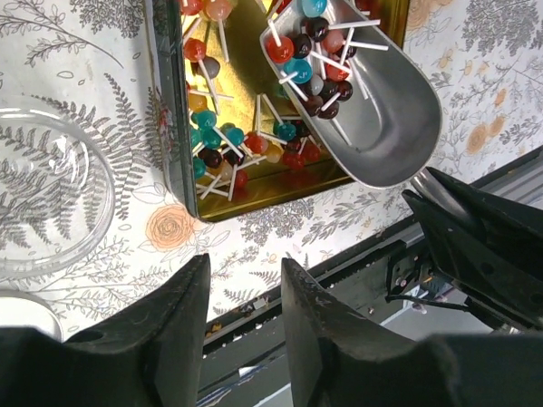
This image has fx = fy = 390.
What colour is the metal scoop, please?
Silver
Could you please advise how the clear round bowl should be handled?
Gently, gripping it by the rim
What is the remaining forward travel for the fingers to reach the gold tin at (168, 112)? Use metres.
approx. 0.123 m
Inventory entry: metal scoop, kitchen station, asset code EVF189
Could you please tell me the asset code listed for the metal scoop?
EVF189
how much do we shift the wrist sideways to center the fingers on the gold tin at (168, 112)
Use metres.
0.048 m left
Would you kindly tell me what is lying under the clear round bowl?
A patterned tablecloth
